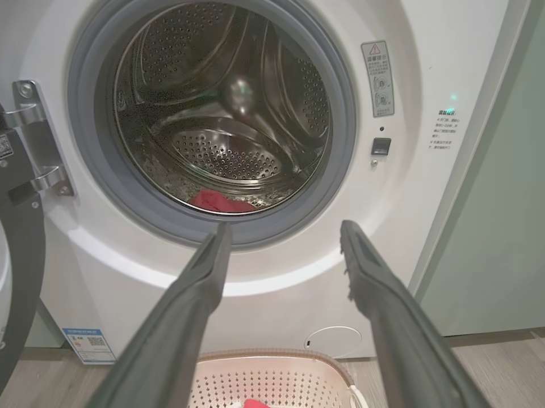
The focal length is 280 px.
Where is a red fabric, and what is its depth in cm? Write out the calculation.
Position in the image: (208, 200)
Edge pixels: (194, 197), (255, 208)
Span in pixels = √((255 − 194)² + (208 − 197)²) = 62 px
Physical span ≈ 9.9 cm
Distance from the camera = focal length × physical span ÷ span in pixels = 280 × 9.9 ÷ 62 = 44.7 cm
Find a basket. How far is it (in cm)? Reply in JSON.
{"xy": [293, 378], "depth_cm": 48.1}
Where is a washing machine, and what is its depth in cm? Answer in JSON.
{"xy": [352, 86], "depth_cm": 32.4}
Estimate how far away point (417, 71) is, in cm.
30.2
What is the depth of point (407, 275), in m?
0.462
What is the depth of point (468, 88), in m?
0.312
